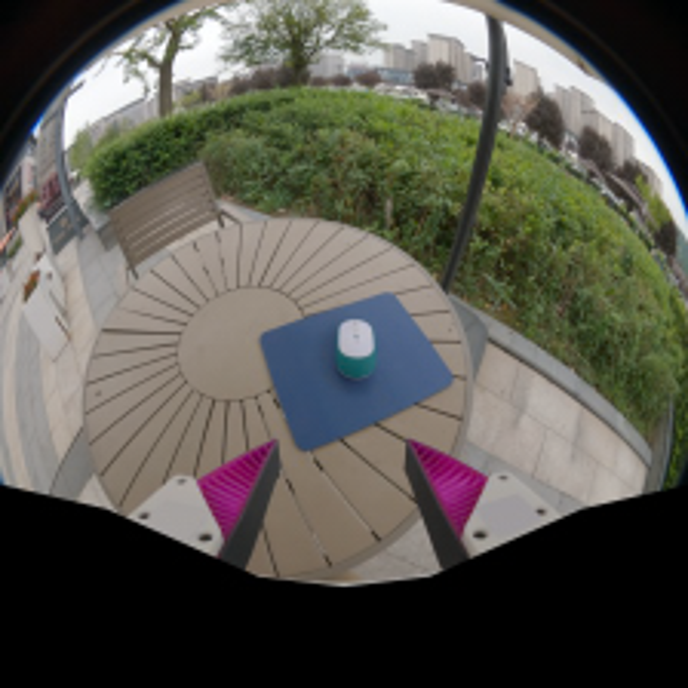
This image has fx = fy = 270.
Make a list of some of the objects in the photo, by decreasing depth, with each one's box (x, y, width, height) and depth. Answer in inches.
brown slatted chair: [111, 163, 126, 117], 32.8 in
teal and white mouse: [338, 319, 40, 62], 14.5 in
blue mouse pad: [261, 295, 191, 157], 14.5 in

